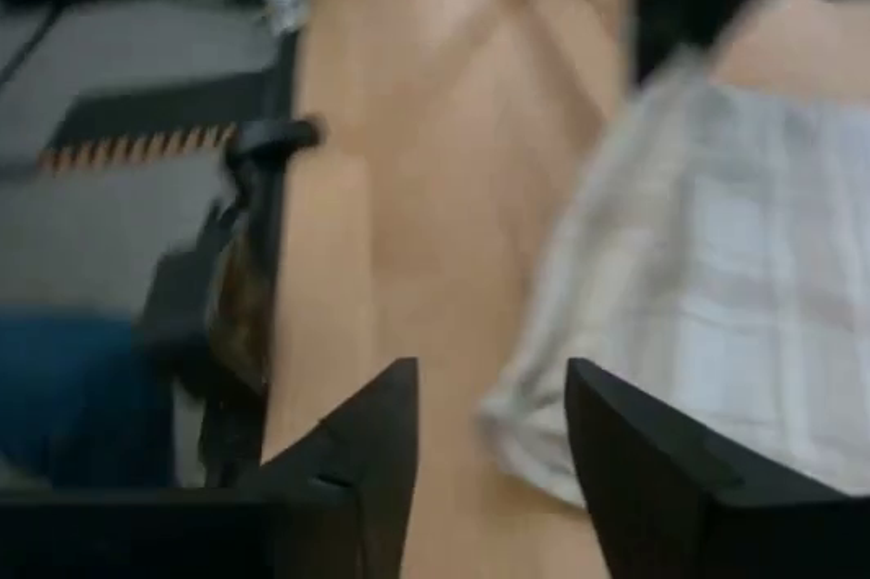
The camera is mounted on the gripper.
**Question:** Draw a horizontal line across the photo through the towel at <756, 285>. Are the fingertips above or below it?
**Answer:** below

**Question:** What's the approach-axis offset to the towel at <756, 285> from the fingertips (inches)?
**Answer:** 4 inches

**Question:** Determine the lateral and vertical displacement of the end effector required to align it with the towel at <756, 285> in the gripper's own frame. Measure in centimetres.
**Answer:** 12 centimetres to the right, then 2 centimetres down

